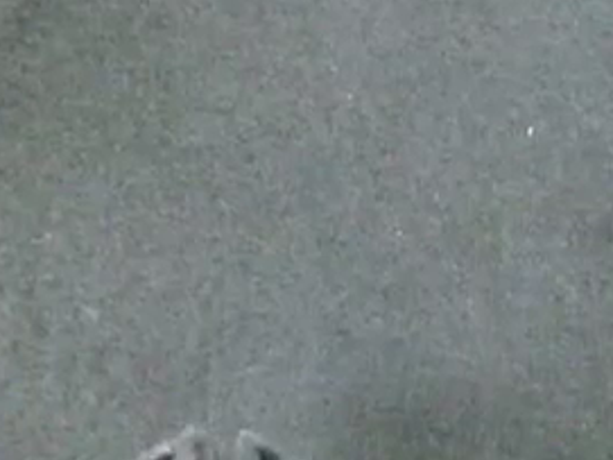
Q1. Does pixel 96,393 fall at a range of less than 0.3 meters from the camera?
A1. yep

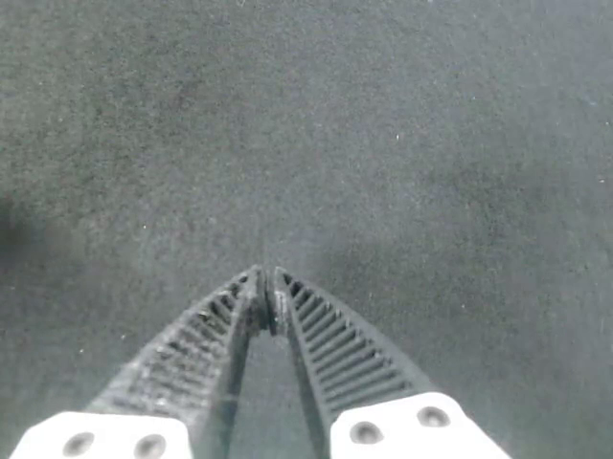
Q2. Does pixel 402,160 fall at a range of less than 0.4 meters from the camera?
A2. yep

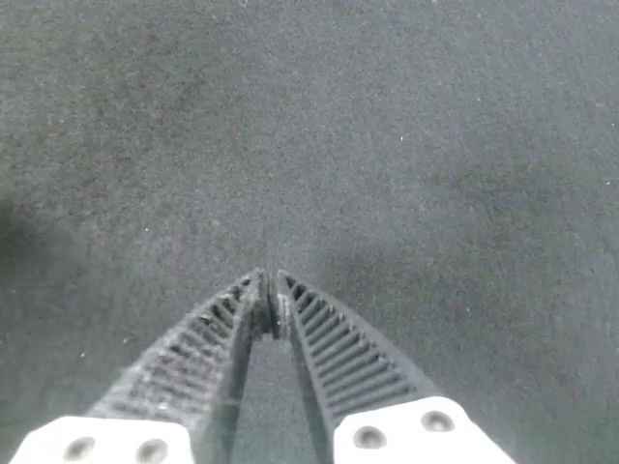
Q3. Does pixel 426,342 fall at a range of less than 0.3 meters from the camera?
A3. yep

